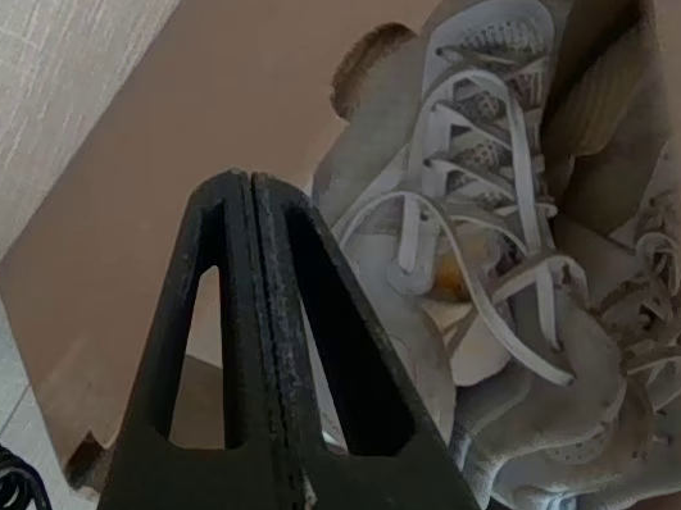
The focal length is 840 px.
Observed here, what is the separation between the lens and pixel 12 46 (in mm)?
324

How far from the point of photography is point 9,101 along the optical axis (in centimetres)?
33.3

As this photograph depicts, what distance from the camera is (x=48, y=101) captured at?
1.118 ft

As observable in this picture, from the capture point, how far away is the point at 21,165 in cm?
34.9

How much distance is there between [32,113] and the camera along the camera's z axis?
340 mm

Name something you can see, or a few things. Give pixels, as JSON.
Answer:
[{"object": "white lace-up shoes", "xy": [482, 200]}]

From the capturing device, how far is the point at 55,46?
1.091 feet
